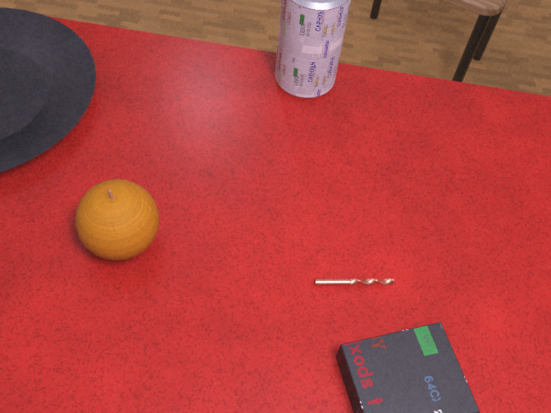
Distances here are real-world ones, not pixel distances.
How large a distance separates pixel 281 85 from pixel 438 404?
36.1 cm

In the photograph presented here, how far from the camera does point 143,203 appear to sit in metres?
0.495

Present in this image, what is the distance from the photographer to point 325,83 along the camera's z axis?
63.7 cm

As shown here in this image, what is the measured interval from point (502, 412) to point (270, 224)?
0.247 metres

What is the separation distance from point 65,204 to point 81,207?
0.245ft

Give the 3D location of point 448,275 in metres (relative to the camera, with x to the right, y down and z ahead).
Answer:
(0.154, 0.062, 0.539)

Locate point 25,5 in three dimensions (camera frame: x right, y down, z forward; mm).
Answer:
(-852, -687, 2043)

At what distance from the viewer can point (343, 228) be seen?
1.839 ft

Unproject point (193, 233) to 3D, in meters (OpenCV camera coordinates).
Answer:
(-0.075, 0.025, 0.547)

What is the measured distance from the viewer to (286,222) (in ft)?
1.838

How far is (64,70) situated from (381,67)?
1489 millimetres

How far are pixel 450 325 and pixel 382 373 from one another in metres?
0.092

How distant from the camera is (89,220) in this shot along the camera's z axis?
0.482m

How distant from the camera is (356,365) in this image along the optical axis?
45.8 centimetres

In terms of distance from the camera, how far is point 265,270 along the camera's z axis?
531 millimetres

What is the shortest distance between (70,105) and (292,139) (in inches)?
8.93

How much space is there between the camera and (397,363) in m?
0.461

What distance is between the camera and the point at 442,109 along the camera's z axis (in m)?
0.655
